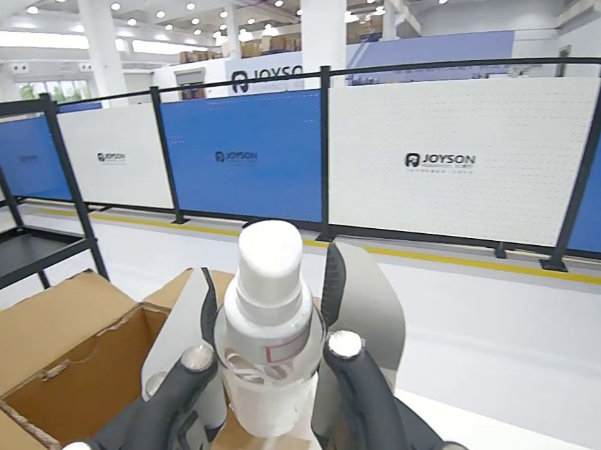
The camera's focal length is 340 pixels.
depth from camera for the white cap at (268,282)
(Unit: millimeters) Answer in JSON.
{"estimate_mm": 85}
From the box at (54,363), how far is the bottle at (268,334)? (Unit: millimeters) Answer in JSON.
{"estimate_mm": 454}
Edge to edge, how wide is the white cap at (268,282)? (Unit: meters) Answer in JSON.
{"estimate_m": 0.016}
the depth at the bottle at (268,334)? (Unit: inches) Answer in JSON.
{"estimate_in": 3.7}
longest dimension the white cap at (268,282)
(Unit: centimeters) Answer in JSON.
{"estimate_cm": 2.4}
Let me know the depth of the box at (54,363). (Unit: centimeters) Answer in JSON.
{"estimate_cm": 42.9}
